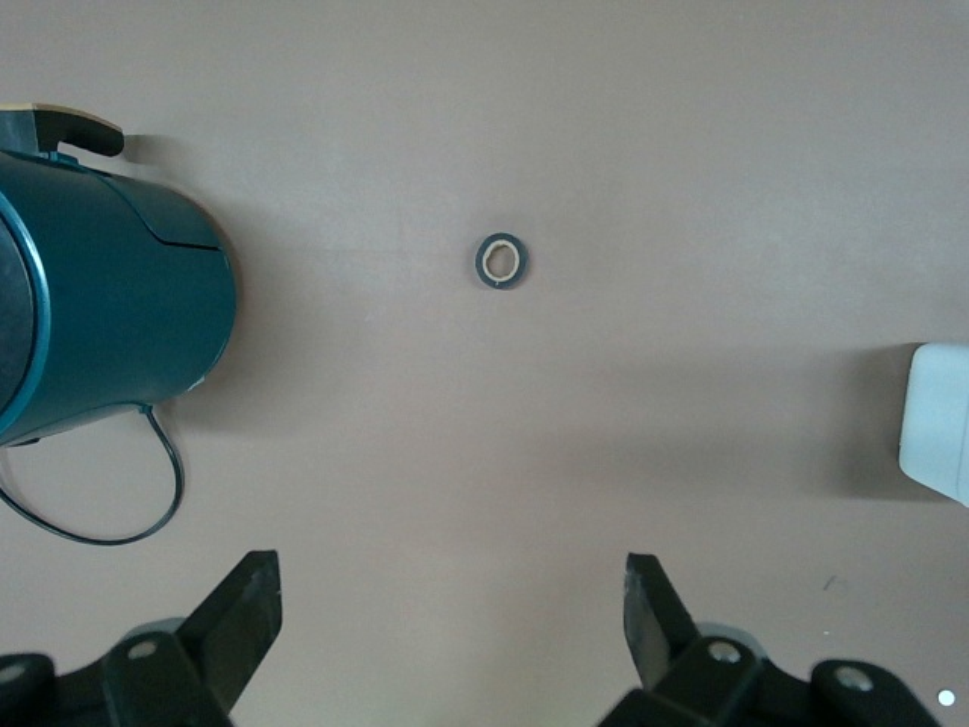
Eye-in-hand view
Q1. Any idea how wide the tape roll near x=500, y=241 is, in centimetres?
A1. 5.2 cm

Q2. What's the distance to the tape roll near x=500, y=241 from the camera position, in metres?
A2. 0.586 m

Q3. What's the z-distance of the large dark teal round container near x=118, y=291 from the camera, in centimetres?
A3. 42.2 cm

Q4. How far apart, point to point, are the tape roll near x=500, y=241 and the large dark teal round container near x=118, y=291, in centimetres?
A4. 33.2 cm

